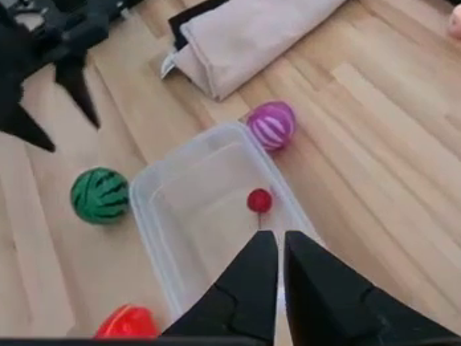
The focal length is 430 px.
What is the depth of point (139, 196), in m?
0.377
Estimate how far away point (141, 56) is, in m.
0.598
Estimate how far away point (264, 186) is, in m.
0.437
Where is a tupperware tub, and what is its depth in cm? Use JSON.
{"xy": [198, 223], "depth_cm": 43.7}
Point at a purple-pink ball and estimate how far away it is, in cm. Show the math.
Location: (270, 122)
Opposite edges: (261, 104), (287, 143)
Span in the image = sqrt((287 - 261)**2 + (143 - 104)**2) = 47 px
Real span ~ 4.6 cm
Distance = focal length * real span / span in the image = 430 * 4.6 / 47 = 42.1 cm
